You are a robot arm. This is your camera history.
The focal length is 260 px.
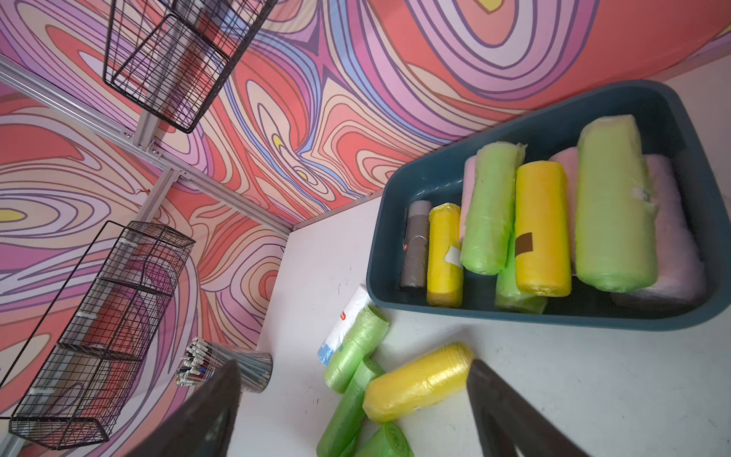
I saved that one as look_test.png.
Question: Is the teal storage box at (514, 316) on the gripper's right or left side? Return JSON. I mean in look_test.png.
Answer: {"estimate": "right"}

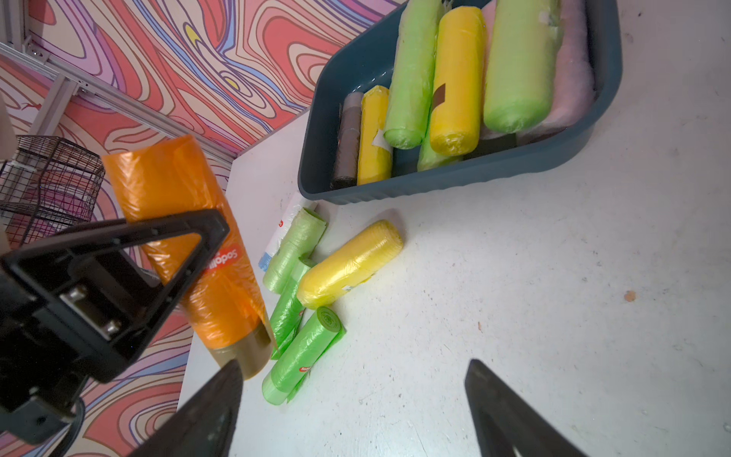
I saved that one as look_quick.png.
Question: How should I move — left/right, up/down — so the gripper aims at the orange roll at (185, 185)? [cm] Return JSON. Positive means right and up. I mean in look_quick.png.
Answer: {"right_cm": -9.2, "up_cm": 4.5}

